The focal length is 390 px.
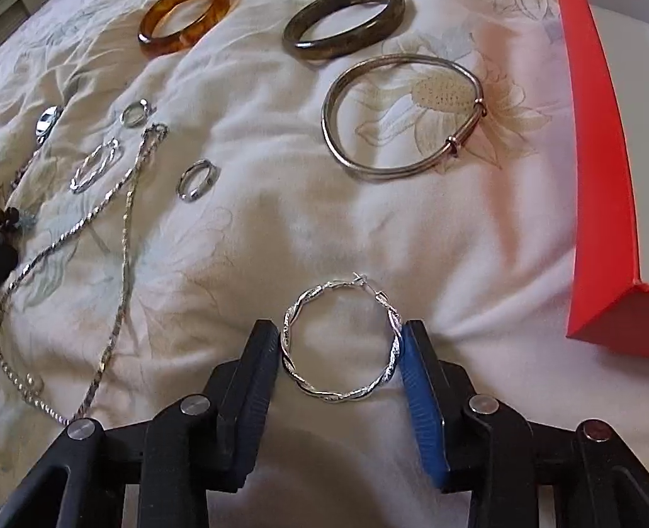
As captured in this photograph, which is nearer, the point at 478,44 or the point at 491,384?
the point at 491,384

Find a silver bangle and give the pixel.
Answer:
(402, 117)

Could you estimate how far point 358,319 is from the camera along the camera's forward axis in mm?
113

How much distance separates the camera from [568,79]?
13.7 cm

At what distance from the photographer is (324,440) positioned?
9.6cm

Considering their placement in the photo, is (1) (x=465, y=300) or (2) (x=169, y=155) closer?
(1) (x=465, y=300)

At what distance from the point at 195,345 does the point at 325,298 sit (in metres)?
0.042

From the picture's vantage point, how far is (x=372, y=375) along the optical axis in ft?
0.342

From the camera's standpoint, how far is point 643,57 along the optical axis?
0.126 metres

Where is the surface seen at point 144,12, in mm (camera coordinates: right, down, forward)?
(-148, -198, 240)

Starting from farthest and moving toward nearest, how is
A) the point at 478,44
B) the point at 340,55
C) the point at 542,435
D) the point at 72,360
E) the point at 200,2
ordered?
the point at 200,2 → the point at 340,55 → the point at 478,44 → the point at 72,360 → the point at 542,435

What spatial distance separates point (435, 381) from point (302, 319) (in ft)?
0.151

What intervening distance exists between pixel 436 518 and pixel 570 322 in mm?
63

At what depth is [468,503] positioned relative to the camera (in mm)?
80

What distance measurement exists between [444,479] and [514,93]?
0.148 m

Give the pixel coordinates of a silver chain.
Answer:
(121, 232)

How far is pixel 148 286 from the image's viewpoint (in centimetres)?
12.7

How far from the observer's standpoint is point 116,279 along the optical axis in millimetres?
138

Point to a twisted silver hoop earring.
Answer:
[340, 350]

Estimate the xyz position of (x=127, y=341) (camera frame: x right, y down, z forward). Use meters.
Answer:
(-0.064, 0.026, 0.114)
